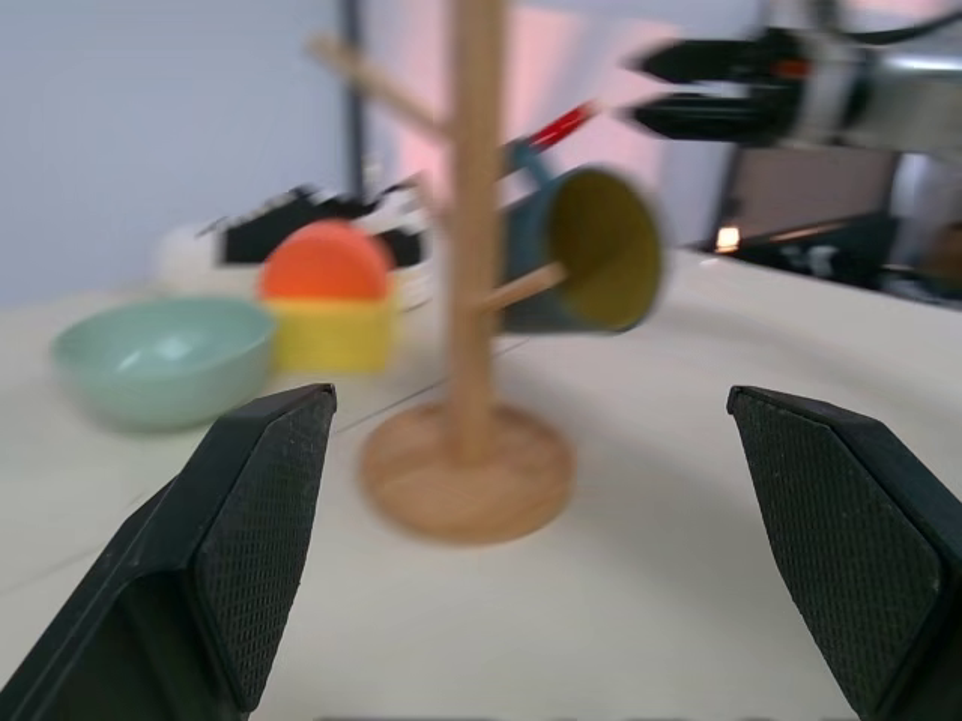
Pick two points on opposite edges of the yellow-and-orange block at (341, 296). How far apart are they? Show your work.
Actual span ≈ 10.2 cm
Edge pixels: (260, 296), (394, 296)
Span in pixels = 394 − 260 = 134 px
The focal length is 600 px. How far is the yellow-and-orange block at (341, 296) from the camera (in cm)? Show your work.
Depth = focal length × actual span ÷ span in pixels = 600 × 10.2 ÷ 134 = 45.7 cm
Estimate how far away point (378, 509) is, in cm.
31.8
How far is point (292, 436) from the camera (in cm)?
8.2
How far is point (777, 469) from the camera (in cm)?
8.6
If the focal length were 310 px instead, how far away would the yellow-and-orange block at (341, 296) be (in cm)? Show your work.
Depth = focal length × actual span ÷ span in pixels = 310 × 10.2 ÷ 134 = 23.6 cm
